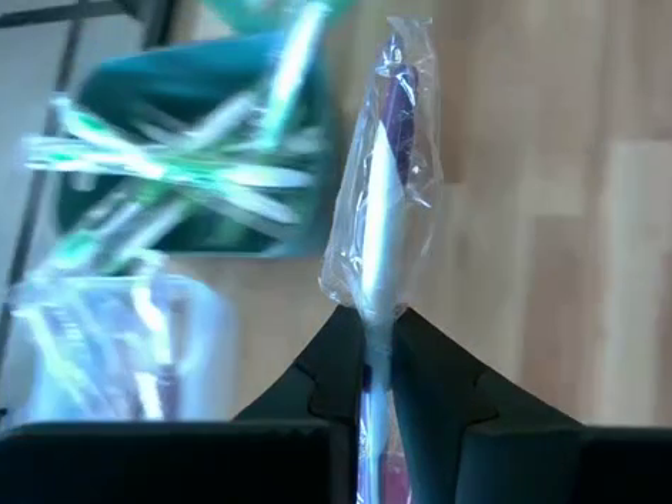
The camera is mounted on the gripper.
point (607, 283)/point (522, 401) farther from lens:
point (607, 283)
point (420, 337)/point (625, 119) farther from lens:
point (625, 119)
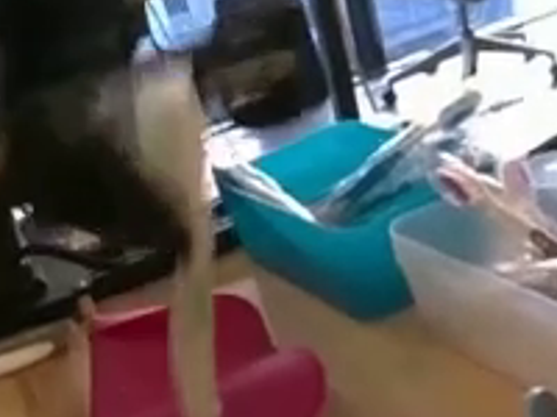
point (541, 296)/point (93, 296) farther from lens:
point (93, 296)
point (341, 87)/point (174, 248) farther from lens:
point (341, 87)
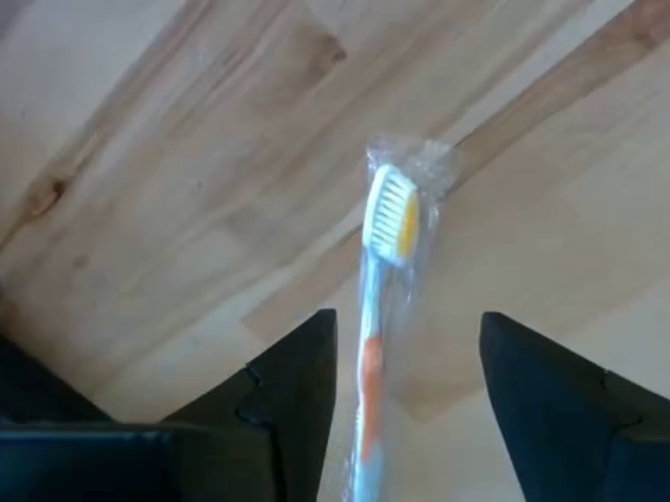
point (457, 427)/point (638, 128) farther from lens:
point (457, 427)
